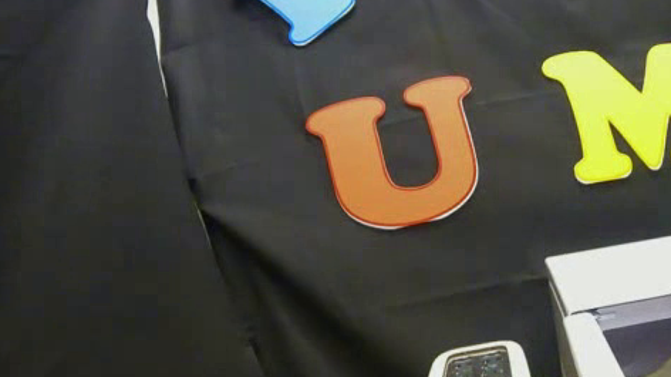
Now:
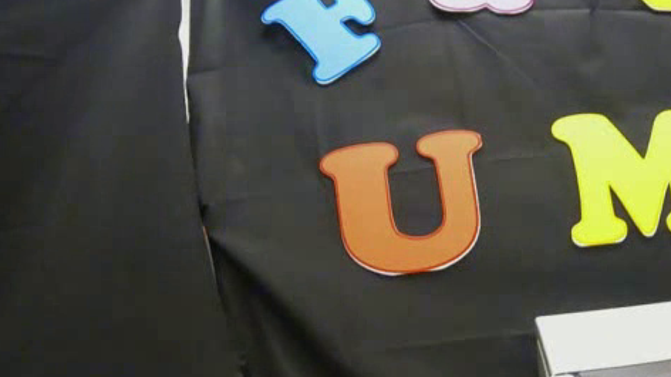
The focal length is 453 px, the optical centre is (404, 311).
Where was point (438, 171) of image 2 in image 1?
[429, 119]
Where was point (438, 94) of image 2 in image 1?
[420, 44]
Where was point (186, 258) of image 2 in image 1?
[180, 234]
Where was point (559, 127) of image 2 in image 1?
[550, 66]
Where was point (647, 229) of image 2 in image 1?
[653, 163]
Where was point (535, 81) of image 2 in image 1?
[519, 23]
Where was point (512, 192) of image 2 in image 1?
[508, 135]
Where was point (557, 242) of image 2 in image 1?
[561, 181]
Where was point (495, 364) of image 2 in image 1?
[508, 310]
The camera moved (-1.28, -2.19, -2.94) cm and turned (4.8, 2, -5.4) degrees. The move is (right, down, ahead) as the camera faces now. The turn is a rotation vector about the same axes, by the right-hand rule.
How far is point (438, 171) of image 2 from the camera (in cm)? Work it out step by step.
In image 1: (429, 119)
Lens distortion: too large to triangulate
Estimated depth ~ 78.7 cm
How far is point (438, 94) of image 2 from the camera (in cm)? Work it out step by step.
In image 1: (420, 44)
Lens distortion: too large to triangulate
Estimated depth ~ 76.7 cm
